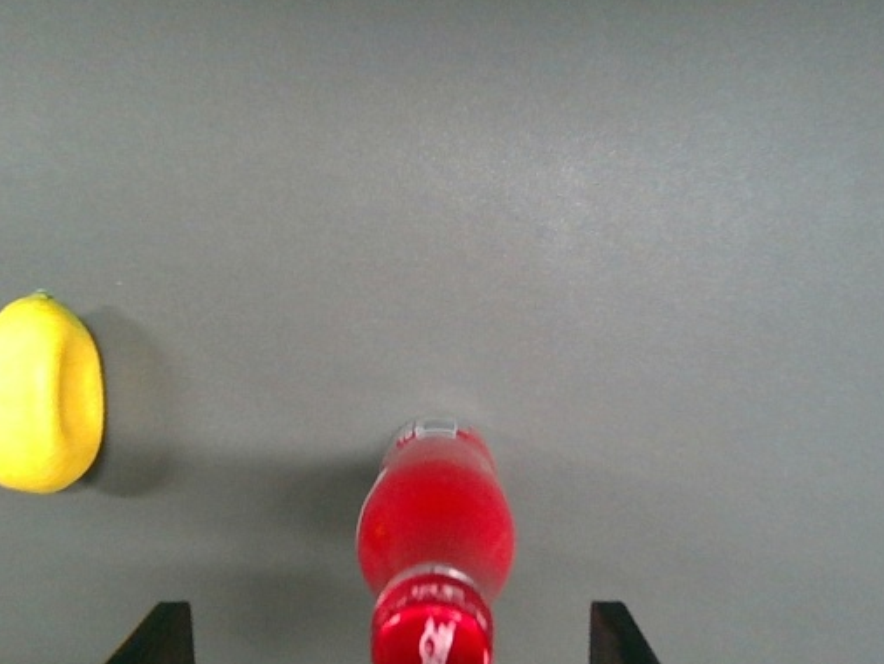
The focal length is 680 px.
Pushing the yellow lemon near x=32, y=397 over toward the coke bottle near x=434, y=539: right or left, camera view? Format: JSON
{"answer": "right"}
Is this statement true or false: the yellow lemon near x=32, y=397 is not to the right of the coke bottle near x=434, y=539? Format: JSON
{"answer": "true"}
